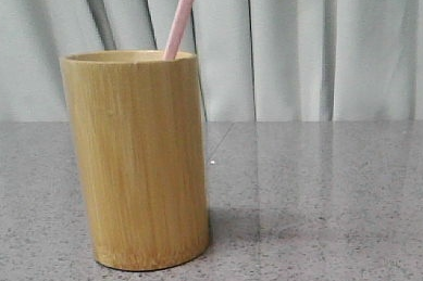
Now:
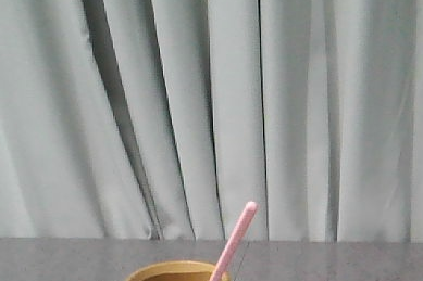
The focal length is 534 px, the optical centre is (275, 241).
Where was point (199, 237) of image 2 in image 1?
hidden
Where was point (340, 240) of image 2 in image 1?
[336, 119]
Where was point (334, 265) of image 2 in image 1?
[329, 137]
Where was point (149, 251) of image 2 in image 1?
hidden
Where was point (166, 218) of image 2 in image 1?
hidden
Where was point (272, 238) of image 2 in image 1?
[260, 118]
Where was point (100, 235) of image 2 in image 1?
[67, 119]
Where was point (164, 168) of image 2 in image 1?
[136, 34]
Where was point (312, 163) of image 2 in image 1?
[304, 28]
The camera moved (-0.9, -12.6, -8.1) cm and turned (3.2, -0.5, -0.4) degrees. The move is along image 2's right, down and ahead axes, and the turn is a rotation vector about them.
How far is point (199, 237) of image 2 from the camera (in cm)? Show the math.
Match in image 1: hidden, so can't triangulate
Depth by eye ≈ 86.4 cm
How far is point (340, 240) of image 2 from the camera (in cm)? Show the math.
Match in image 1: (336, 119)
Lens distortion: small
Corrected for the turn = (336, 119) rotated by (-3.2, 0.5, 0.4) degrees = (341, 150)
Shift in y = 150 - 240 = -90 px
Pixels from centre = 150 - 241 = -91 px
Depth = (focal length * move down - pixels from centre * move ahead) / shift = (534 * (-12.6) - (-91) * (-8.1)) / (-90) = (-6728.4 - 737.1) / (-90) = -7465.5 / (-90) = 83.0 cm
